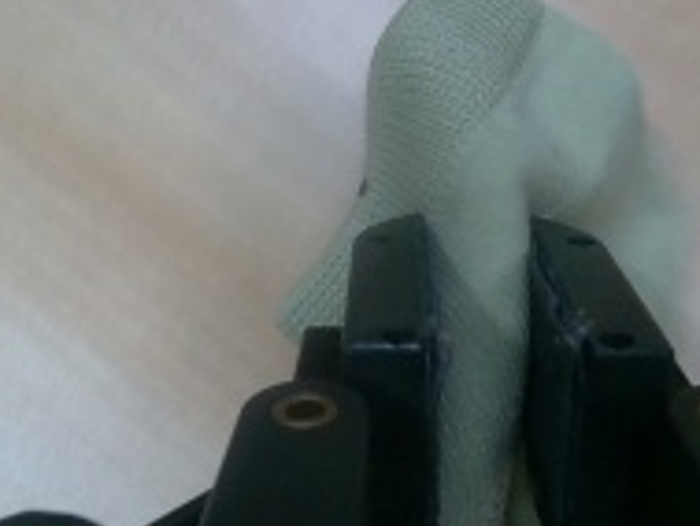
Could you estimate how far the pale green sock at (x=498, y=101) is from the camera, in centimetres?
Somewhere near 10.7 centimetres.
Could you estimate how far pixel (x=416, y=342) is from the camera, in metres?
It's about 0.075 metres away.
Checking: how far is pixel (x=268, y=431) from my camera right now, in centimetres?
6.9 centimetres from the camera.
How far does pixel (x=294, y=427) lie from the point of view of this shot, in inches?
2.8 inches.
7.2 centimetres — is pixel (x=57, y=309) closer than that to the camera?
No
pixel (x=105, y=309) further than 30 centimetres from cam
No
